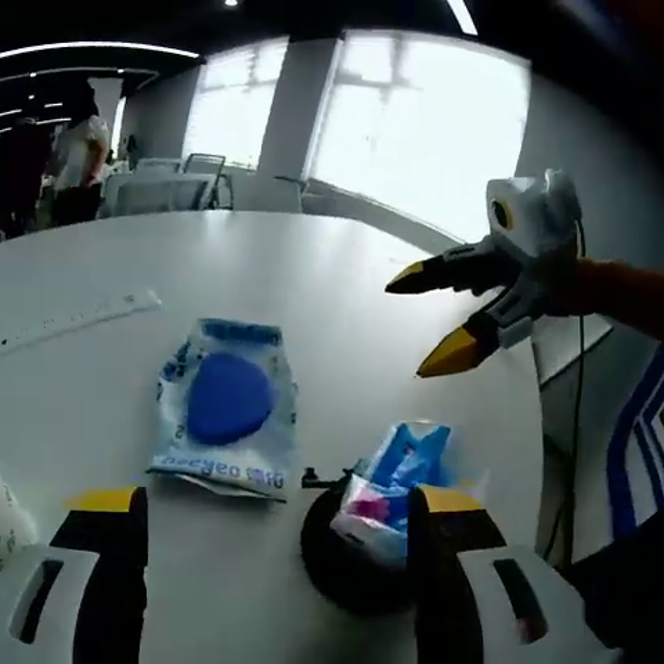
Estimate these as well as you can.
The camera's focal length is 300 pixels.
For moving the blue packet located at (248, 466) to the white power strip, state the direction in the image: up or down. Up.
With respect to the blue packet, is the white power strip on the right or the left as seen in the photo? Left.
Camera-relative depth: does the blue packet move closer or farther to get to the white power strip? Farther.
Is a finger opening of 7 inches wide enough for the blue packet? Yes.
